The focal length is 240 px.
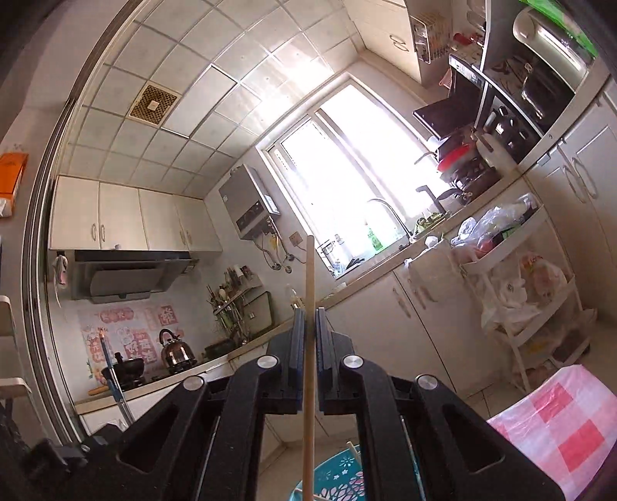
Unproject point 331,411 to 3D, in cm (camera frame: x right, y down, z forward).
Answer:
(0.7, 5.1, 6.7)

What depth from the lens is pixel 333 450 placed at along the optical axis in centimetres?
98.1

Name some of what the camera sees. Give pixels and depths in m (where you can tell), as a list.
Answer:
- single wooden chopstick (310,347)
- white trolley (513,277): 0.531 m

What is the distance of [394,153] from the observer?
151.8 cm

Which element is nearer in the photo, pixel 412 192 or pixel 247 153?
pixel 412 192

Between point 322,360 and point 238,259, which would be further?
point 238,259

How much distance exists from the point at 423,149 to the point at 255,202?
129.7 centimetres

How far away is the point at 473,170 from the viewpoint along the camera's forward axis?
94.4cm

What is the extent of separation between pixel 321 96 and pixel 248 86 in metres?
0.684

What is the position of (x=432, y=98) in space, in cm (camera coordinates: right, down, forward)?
(84.0, -109.7, 119.9)

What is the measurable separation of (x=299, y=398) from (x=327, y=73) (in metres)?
2.190

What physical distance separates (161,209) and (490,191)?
7.292 feet

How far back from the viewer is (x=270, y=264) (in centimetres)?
183.0

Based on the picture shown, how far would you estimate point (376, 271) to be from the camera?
96.7 centimetres

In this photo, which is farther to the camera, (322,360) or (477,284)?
(477,284)

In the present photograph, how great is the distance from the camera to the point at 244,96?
1427mm

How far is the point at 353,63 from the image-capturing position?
1.520m

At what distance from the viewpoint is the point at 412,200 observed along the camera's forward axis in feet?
4.782
